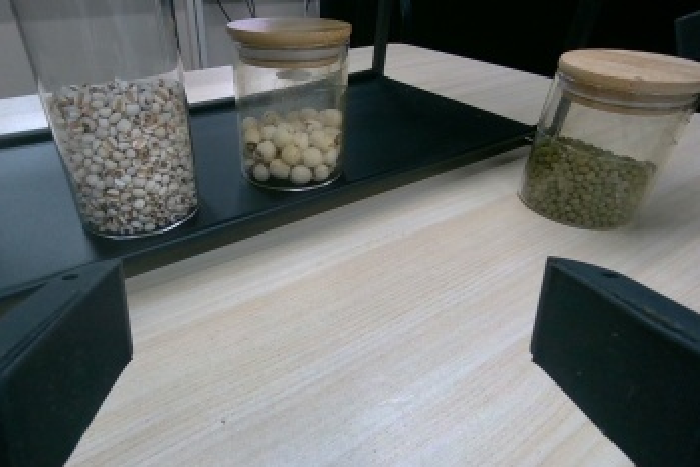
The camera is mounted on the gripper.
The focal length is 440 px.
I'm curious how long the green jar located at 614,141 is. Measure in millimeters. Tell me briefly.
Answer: The longest visible dimension of the green jar located at 614,141 is 105 mm.
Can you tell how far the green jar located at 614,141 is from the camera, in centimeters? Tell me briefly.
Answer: Measured from the camera, the green jar located at 614,141 is 24 cm away.
